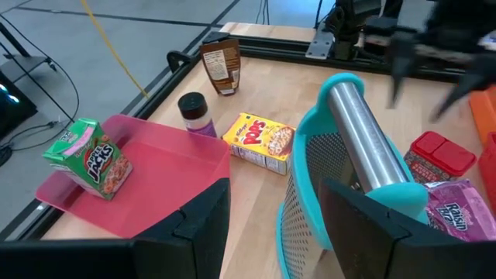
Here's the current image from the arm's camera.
How far sideways must you move the gripper to be aligned with the green box @ (83, 154)? Use mm.
Answer:
left: 251 millimeters
To grab the pink tray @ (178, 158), do I steer left or right?
Answer:
left
How far does the yellow cereal box @ (257, 136) sit from the gripper fingertips? Use mm.
Answer:
~315 millimeters
